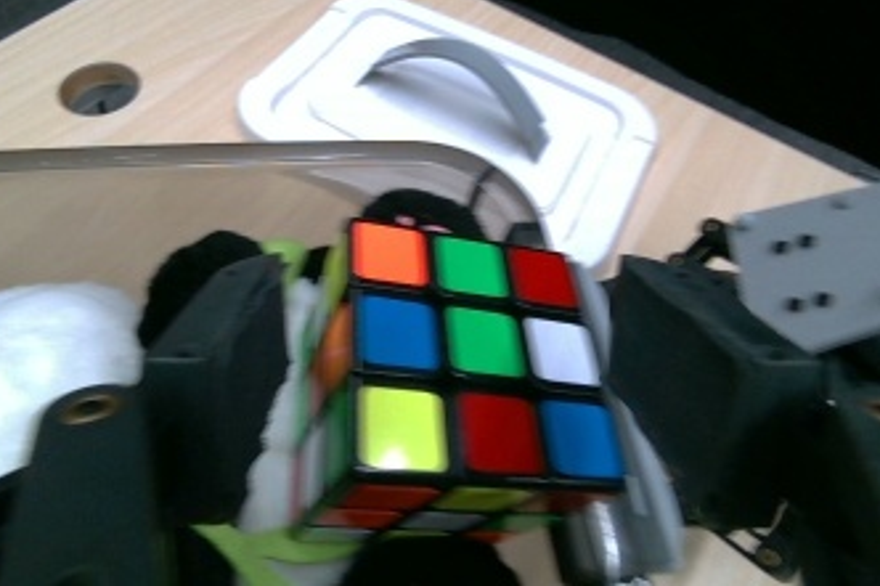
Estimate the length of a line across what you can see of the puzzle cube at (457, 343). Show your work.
Actual span ~ 6.8 cm
Endpoints: (457, 237), (457, 534)
Span in the image = 534 - 237 = 297 px
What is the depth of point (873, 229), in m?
0.17
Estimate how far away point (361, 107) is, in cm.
36.6
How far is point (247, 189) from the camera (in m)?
0.18
